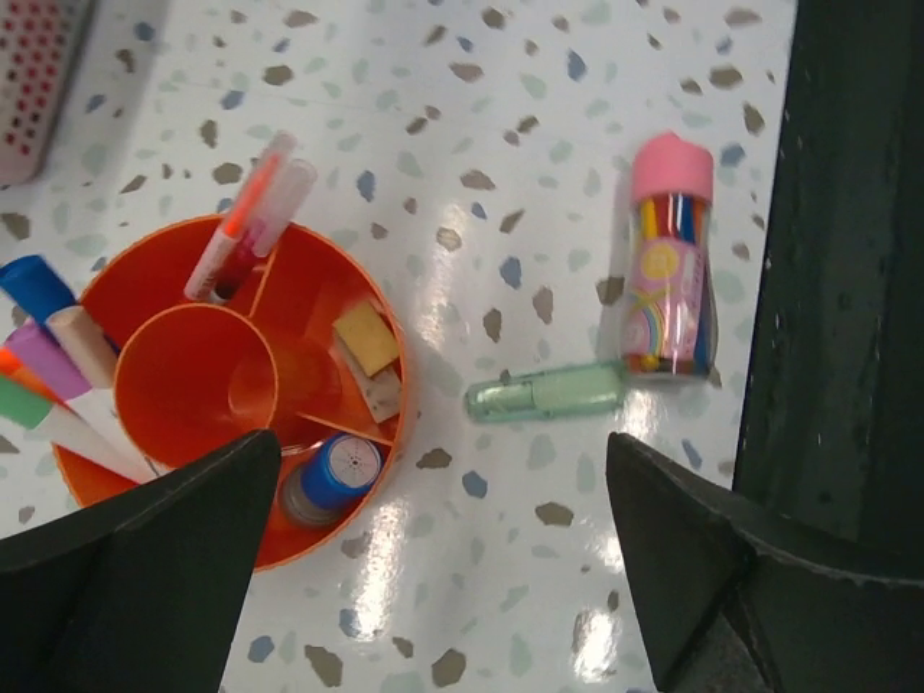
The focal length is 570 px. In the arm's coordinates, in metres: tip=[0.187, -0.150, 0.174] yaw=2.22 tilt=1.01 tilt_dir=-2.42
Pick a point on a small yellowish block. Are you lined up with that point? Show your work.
Small yellowish block: pixel (361, 328)
Spot straight below the gripper: (483, 443)
Error right in the picture ≈ -0.054 m
Error up in the picture ≈ 0.054 m
Picture right, in the arm's axes = (cos(yaw), sin(yaw)) = (cos(2.22), sin(2.22)) = (-0.605, 0.797)
Picture up, in the arm's axes = (-sin(yaw), cos(yaw)) = (-0.797, -0.605)
Move = error right · picture right + error up · picture up = -0.054 · (-0.605, 0.797) + 0.054 · (-0.797, -0.605) = (-0.010, -0.076) m
Target = tip + move = (0.187, -0.150) + (-0.010, -0.076) = (0.177, -0.226) m
Distance to move = √((-0.010)² + (-0.076)²) = 0.077 m
Lined up (within 0.02 m)? 0.077 ≥ 0.02, so no
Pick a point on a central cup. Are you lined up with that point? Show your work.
Central cup: pixel (204, 378)
Spot straight below the gripper: (483, 443)
Error right in the picture ≈ -0.127 m
Error up in the picture ≈ 0.029 m
Picture right, in the arm's axes = (cos(yaw), sin(yaw)) = (cos(2.22), sin(2.22)) = (-0.605, 0.797)
Picture up, in the arm's axes = (-sin(yaw), cos(yaw)) = (-0.797, -0.605)
Move = error right · picture right + error up · picture up = -0.127 · (-0.605, 0.797) + 0.029 · (-0.797, -0.605) = (0.054, -0.119) m
Target = tip + move = (0.187, -0.150) + (0.054, -0.119) = (0.241, -0.269) m
Distance to move = √(0.054² + (-0.119)²) = 0.131 m
Lined up (within 0.02 m)? 0.131 ≥ 0.02, so no
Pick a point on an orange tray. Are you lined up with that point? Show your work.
Orange tray: pixel (293, 296)
Spot straight below the gripper: (483, 443)
Error right in the picture ≈ -0.083 m
Error up in the picture ≈ 0.067 m
Picture right, in the arm's axes = (cos(yaw), sin(yaw)) = (cos(2.22), sin(2.22)) = (-0.605, 0.797)
Picture up, in the arm's axes = (-sin(yaw), cos(yaw)) = (-0.797, -0.605)
Move = error right · picture right + error up · picture up = -0.083 · (-0.605, 0.797) + 0.067 · (-0.797, -0.605) = (-0.003, -0.107) m
Target = tip + move = (0.187, -0.150) + (-0.003, -0.107) = (0.184, -0.257) m
Distance to move = √((-0.003)² + (-0.107)²) = 0.107 m
Lined up (within 0.02 m)? 0.107 ≥ 0.02, so no
